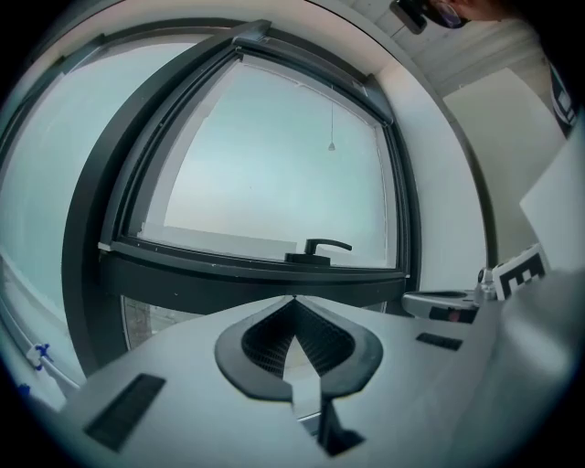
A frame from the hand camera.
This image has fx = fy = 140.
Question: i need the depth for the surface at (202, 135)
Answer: 11 inches

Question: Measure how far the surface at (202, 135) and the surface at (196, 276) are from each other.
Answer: 13 inches

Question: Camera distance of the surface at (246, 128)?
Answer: 13 inches

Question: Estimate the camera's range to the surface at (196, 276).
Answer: 8 inches

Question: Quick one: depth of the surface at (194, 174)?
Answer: 10 inches

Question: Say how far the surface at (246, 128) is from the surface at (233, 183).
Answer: 7 inches

